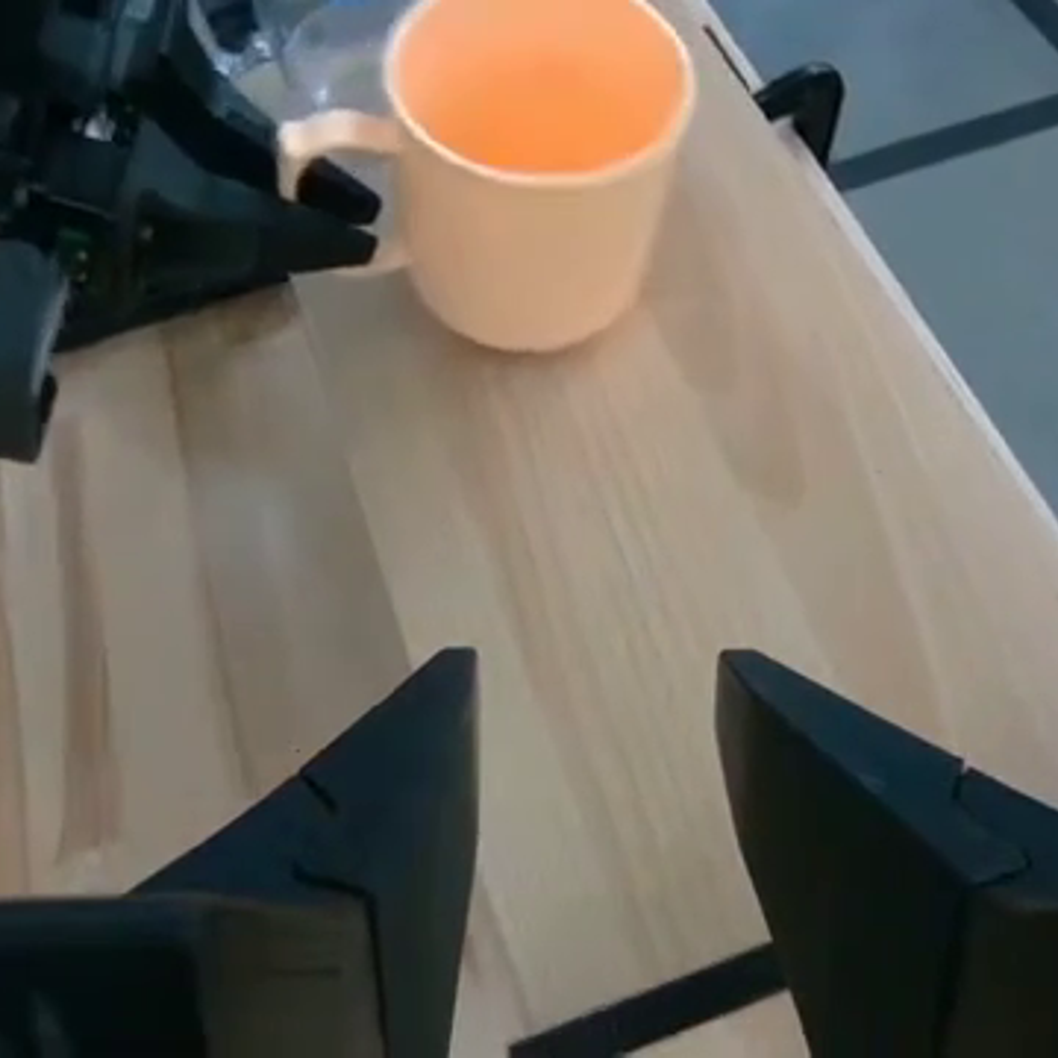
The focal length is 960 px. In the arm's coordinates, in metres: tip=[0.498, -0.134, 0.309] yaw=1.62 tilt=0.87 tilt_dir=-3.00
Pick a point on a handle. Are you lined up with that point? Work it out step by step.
Handle: pixel (342, 130)
Going straight down, the gripper lands at: (632, 895)
Error right in the picture ≈ -0.074 m
Error up in the picture ≈ 0.193 m
Picture right, in the arm's axes = (cos(yaw), sin(yaw)) = (cos(1.62), sin(1.62)) = (-0.049, 0.999)
Picture up, in the arm's axes = (-sin(yaw), cos(yaw)) = (-0.999, -0.049)
Move = error right × picture right + error up × picture up = -0.074 × (-0.049, 0.999) + 0.193 × (-0.999, -0.049) = (-0.189, -0.083) m
New position = tip + move = (0.498, -0.134) + (-0.189, -0.083) = (0.309, -0.217) m
Distance to move = √((-0.189)² + (-0.083)²) = 0.206 m
Lined up (within 0.02 m)? 0.206 ≥ 0.02, so no
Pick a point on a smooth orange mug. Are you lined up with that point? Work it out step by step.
Smooth orange mug: pixel (539, 86)
Going straight down, the gripper lands at: (632, 895)
Error right in the picture ≈ -0.018 m
Error up in the picture ≈ 0.220 m
Picture right, in the arm's axes = (cos(yaw), sin(yaw)) = (cos(1.62), sin(1.62)) = (-0.049, 0.999)
Picture up, in the arm's axes = (-sin(yaw), cos(yaw)) = (-0.999, -0.049)
Move = error right × picture right + error up × picture up = -0.018 × (-0.049, 0.999) + 0.220 × (-0.999, -0.049) = (-0.219, -0.029) m
New position = tip + move = (0.498, -0.134) + (-0.219, -0.029) = (0.279, -0.163) m
Distance to move = √((-0.219)² + (-0.029)²) = 0.221 m
Lined up (within 0.02 m)? 0.221 ≥ 0.02, so no
